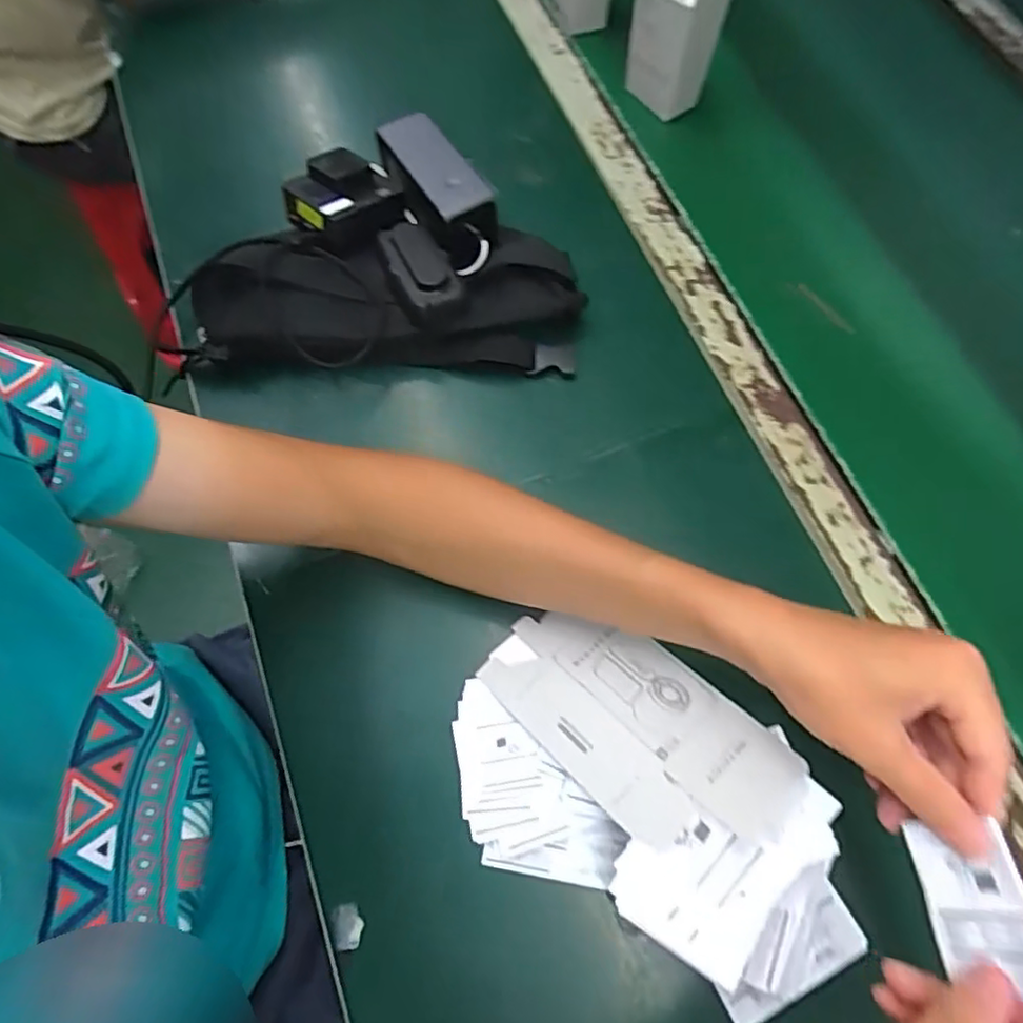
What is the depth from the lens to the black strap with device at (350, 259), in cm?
55.3
